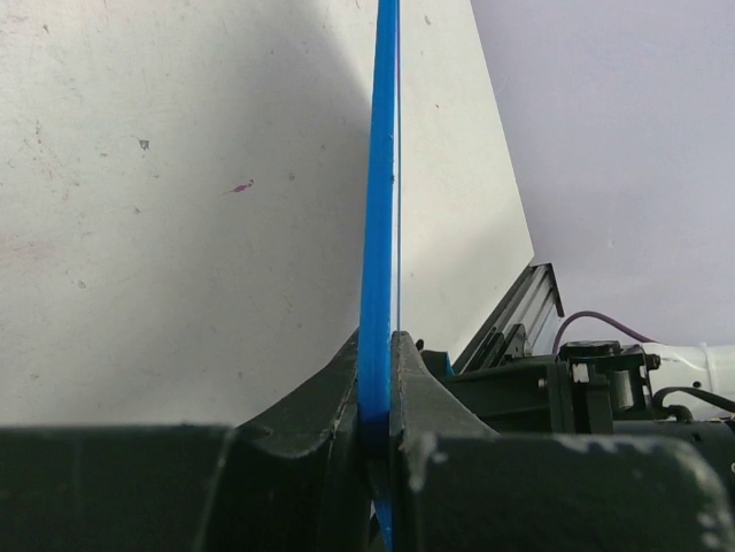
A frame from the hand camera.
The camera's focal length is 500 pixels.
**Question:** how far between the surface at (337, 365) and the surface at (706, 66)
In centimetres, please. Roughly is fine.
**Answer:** 69 cm

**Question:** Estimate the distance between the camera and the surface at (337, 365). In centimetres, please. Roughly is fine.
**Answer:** 11 cm

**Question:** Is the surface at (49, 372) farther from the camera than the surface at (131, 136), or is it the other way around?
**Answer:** The surface at (131, 136)

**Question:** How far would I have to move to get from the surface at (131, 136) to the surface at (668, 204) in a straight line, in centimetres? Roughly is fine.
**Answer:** 67 cm

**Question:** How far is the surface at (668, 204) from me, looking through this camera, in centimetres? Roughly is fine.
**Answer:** 65 cm

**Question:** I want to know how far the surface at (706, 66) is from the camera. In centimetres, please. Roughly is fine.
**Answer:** 58 cm

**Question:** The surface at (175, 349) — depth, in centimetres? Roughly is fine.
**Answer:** 22 cm

